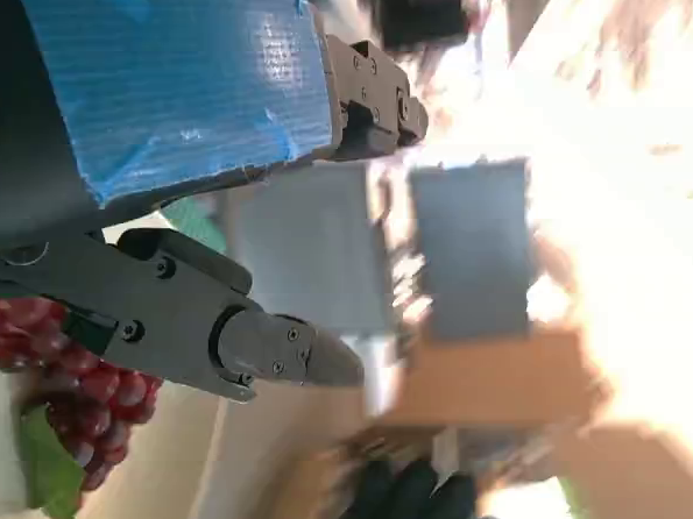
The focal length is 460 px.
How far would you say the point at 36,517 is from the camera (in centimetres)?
26.2

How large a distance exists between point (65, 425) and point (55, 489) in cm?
3.2

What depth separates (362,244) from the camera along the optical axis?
1.105 m

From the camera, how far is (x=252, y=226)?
1.149 m

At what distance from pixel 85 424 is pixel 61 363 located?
0.120 ft

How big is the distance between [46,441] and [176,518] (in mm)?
135

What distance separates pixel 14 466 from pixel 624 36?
3264 millimetres

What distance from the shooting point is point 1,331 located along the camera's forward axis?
224mm

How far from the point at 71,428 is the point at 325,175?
884 millimetres

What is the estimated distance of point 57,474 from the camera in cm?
23.8

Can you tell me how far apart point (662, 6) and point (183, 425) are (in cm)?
328.4

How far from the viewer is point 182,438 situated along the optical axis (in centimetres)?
36.6

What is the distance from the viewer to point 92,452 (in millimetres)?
254

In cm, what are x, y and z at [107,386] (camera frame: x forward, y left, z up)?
(25.6, 13.5, -7.2)

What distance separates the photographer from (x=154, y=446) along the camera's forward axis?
1.165 ft

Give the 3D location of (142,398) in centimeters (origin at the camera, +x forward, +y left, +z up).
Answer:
(28.5, 12.8, -8.7)

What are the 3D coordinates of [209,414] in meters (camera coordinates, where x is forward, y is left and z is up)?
(0.379, 0.114, -0.130)

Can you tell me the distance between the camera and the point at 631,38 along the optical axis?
8.523 feet
